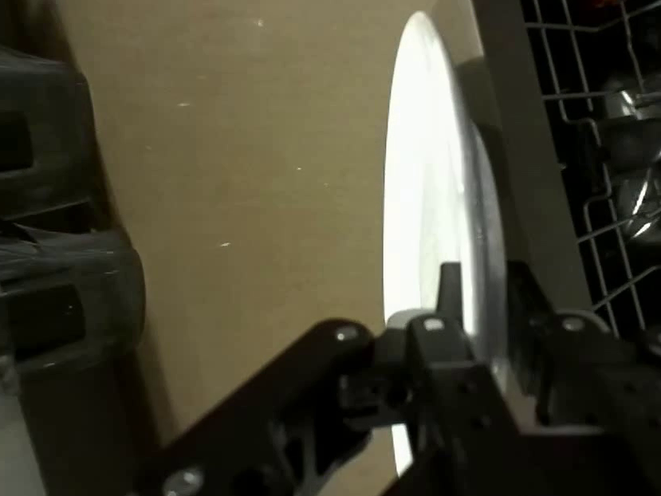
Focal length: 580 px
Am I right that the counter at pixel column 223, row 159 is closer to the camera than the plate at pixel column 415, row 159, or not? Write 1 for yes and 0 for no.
0
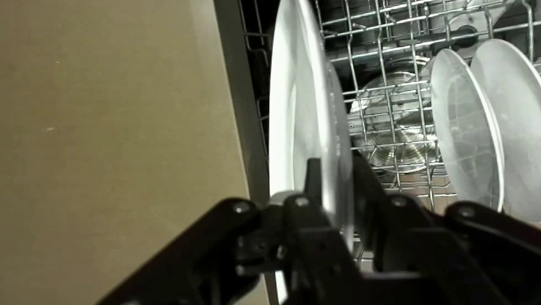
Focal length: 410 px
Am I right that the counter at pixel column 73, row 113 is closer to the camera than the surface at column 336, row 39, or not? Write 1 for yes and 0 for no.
1
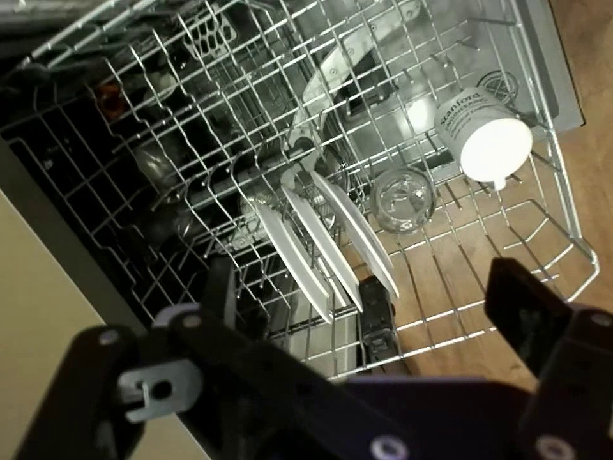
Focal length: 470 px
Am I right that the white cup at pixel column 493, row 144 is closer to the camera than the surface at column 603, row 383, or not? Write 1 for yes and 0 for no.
0
